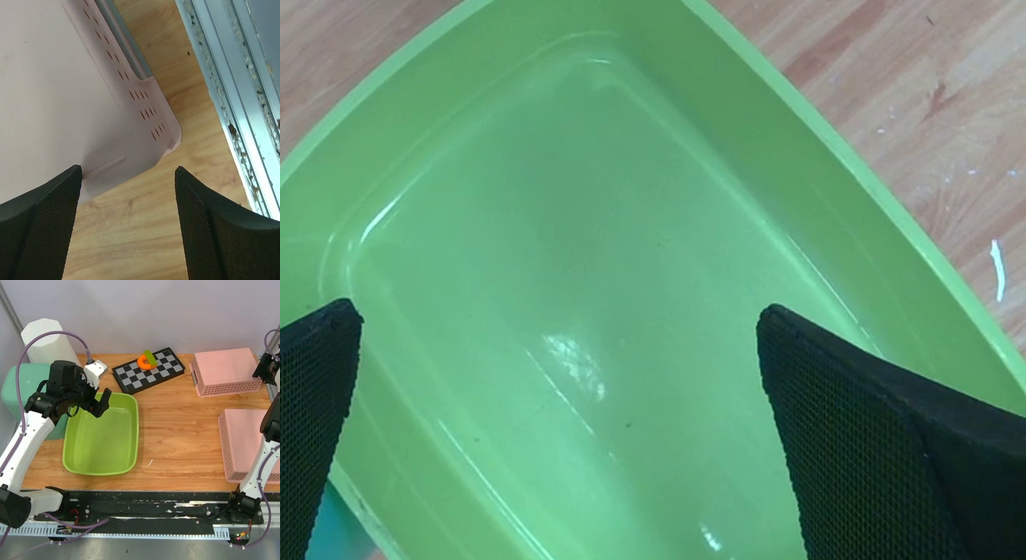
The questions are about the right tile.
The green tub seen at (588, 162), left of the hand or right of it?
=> right
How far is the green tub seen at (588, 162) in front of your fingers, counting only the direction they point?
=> 7.9 inches
